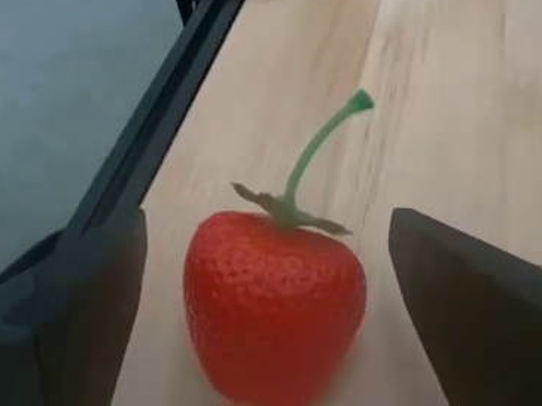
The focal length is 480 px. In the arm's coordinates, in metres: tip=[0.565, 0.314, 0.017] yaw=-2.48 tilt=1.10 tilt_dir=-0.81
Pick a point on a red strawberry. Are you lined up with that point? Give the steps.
Red strawberry: at (274, 278)
Spot straight below the gripper: (276, 225)
Offset right in the image ≈ -0.001 m
Offset up in the image ≈ -0.016 m
Image right, in the arm's axes = (cos(yaw), sin(yaw)) = (cos(-2.48), sin(-2.48)) = (-0.789, -0.614)
Image up, in the arm's axes = (-sin(yaw), cos(yaw)) = (0.614, -0.789)
Move = offset right * image right + offset up * image up = -0.001 * (-0.789, -0.614) + (-0.016) * (0.614, -0.789) = (-0.009, 0.013) m
Target = tip + move = (0.565, 0.314) + (-0.009, 0.013) = (0.556, 0.327) m
Distance to move = sqrt((-0.009)^2 + 0.013^2) = 0.016 m
Lined up (within 0.02 m)? 0.016 < 0.02, so yes
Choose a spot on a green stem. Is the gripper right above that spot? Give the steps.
Green stem: at (358, 106)
Spot straight below the gripper: (276, 225)
Offset right in the image ≈ 0.027 m
Offset up in the image ≈ 0.053 m
Image right, in the arm's axes = (cos(yaw), sin(yaw)) = (cos(-2.48), sin(-2.48)) = (-0.789, -0.614)
Image up, in the arm's axes = (-sin(yaw), cos(yaw)) = (0.614, -0.789)
Move = offset right * image right + offset up * image up = 0.027 * (-0.789, -0.614) + 0.053 * (0.614, -0.789) = (0.011, -0.058) m
Target = tip + move = (0.565, 0.314) + (0.011, -0.058) = (0.576, 0.256) m
Distance to move = sqrt(0.011^2 + (-0.058)^2) = 0.059 m
Lined up (within 0.02 m)? 0.059 >= 0.02, so no
